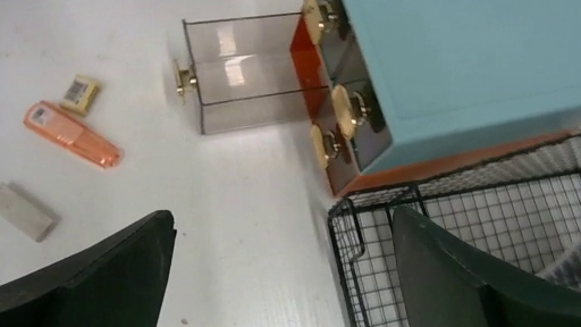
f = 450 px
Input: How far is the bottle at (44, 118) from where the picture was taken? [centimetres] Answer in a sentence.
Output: The distance between the lens and the bottle at (44, 118) is 37.5 cm.
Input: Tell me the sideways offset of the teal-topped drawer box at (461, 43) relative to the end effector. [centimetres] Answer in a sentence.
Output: The left/right gap between the gripper fingers and the teal-topped drawer box measures 12.3 cm right.
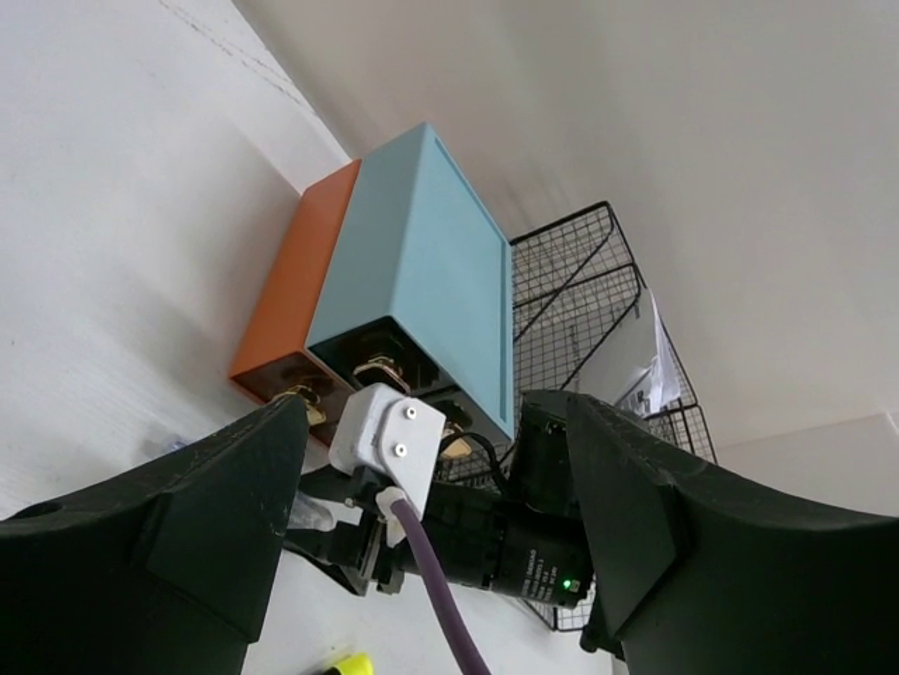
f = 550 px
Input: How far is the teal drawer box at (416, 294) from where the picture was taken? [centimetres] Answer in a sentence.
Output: The distance between the lens and the teal drawer box is 35.8 cm.
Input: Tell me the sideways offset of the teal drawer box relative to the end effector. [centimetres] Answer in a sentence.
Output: The left/right gap between the gripper fingers and the teal drawer box measures 1.8 cm left.
